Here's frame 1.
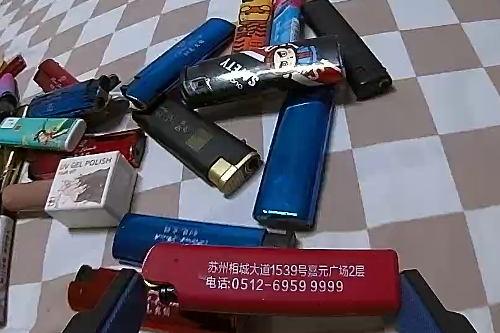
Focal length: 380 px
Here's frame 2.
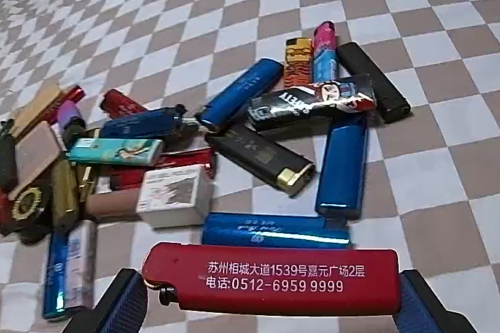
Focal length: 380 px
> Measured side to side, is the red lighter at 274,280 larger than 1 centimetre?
Yes.
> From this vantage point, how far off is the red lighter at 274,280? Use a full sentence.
In camera coordinates, the red lighter at 274,280 has a depth of 10.8 centimetres.
